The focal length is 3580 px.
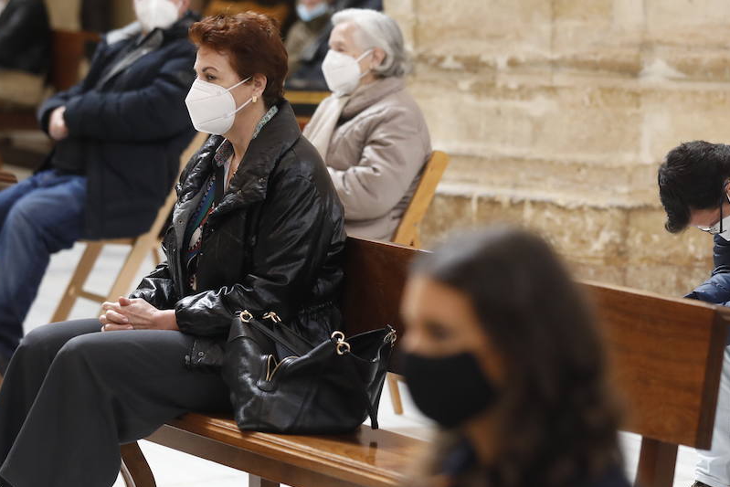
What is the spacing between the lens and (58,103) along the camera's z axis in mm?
14296

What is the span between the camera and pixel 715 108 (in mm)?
15392

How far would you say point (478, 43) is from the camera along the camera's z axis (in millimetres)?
16203

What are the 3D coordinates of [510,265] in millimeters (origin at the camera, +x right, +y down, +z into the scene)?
(153, 23, 3759)

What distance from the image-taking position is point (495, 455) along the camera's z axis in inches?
151

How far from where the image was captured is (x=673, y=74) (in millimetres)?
15495

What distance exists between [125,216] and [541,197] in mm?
2833

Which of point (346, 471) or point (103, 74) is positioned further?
point (103, 74)

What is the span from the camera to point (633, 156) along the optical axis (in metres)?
15.6

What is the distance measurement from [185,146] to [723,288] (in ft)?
15.1

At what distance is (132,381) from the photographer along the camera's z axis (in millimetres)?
8213

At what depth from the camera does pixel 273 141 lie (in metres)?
8.60

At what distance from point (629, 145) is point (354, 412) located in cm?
758

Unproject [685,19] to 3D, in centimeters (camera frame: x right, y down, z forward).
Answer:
(139, -97, 1549)

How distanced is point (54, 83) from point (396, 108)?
849 cm

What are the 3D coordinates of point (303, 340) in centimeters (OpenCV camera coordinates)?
(-15, 23, 848)

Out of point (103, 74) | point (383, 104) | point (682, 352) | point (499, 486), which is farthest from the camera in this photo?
point (103, 74)

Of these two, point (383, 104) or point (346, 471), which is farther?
point (383, 104)

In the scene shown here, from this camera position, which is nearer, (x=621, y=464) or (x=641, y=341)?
(x=621, y=464)

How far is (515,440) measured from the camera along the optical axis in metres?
3.76

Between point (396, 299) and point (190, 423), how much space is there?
2.11 feet

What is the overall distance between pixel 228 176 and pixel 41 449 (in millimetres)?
1128

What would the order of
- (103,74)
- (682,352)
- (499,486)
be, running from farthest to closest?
(103,74) > (682,352) > (499,486)
